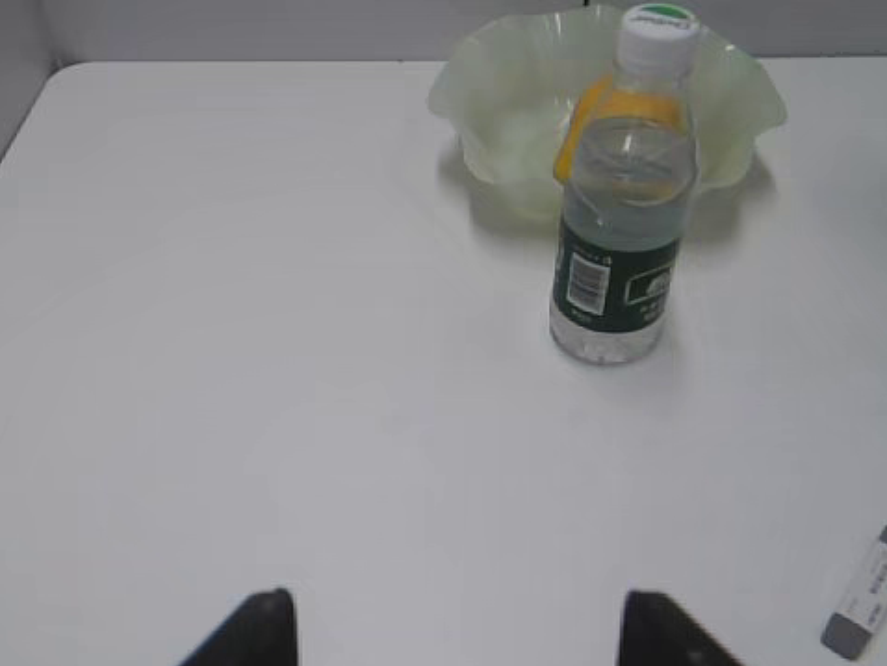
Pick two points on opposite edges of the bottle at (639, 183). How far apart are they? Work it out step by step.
True size ≈ 5.4 cm
Edge pixels: (569, 179), (691, 187)
Size in the image = √((691 − 569)² + (187 − 179)²) = 122 px
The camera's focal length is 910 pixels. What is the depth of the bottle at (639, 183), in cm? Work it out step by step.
Depth = focal length × true size ÷ size in the image = 910 × 5.4 ÷ 122 = 40.3 cm
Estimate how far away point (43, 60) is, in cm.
66.4
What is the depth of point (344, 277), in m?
0.522
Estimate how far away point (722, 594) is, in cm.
38.5
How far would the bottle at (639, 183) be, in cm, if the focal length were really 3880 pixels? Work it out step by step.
Depth = focal length × true size ÷ size in the image = 3880 × 5.4 ÷ 122 = 171.7 cm
